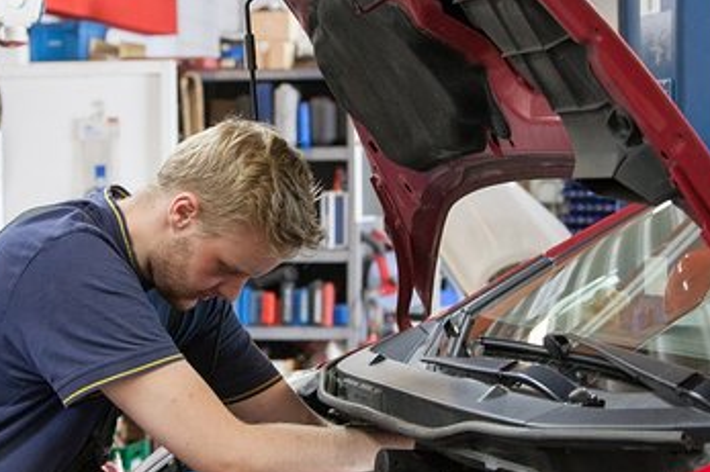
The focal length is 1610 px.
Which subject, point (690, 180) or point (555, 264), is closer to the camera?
point (690, 180)

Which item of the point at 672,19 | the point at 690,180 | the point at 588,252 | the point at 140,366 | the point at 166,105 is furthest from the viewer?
the point at 166,105

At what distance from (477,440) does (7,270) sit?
0.69 m

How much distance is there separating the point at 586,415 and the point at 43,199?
7563 mm

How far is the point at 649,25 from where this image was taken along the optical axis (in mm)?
3816

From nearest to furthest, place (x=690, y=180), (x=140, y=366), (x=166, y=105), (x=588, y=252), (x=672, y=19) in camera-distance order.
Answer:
(x=690, y=180) < (x=140, y=366) < (x=588, y=252) < (x=672, y=19) < (x=166, y=105)

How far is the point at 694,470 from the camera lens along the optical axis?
62.9 inches

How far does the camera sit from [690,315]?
7.23ft

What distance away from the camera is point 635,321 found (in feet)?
7.46

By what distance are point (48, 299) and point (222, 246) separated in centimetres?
26

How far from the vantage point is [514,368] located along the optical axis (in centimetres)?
206

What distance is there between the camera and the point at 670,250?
97.6 inches

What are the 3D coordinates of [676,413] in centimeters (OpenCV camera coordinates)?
(33, 18, 170)

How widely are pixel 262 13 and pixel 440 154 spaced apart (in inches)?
231

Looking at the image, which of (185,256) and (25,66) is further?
(25,66)

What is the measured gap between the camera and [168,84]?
27.0 ft

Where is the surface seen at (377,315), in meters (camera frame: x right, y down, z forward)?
(0.12, 0.42, 8.55)

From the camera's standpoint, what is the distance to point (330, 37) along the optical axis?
2450mm

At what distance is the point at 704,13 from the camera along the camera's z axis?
3.63 metres

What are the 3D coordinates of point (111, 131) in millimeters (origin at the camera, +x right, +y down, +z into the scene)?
(-1281, -550, 8438)

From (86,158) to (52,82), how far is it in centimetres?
47

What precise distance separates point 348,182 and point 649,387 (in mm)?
6242

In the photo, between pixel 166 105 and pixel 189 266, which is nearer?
pixel 189 266
